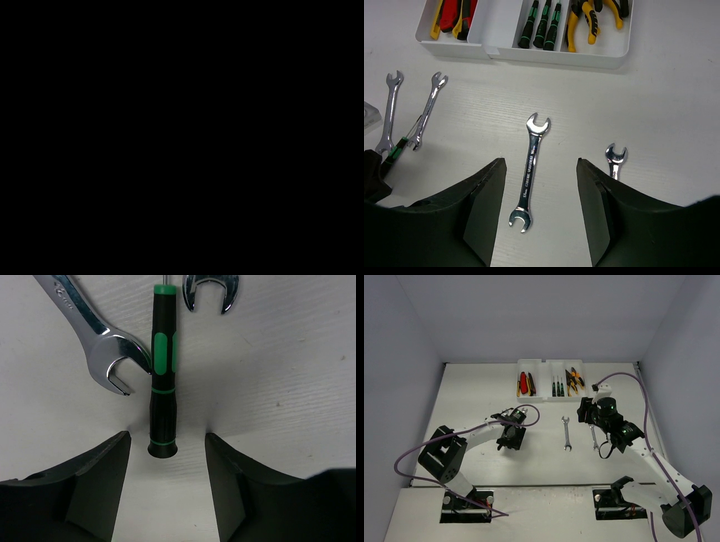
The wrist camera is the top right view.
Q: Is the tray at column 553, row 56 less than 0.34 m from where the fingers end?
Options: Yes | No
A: Yes
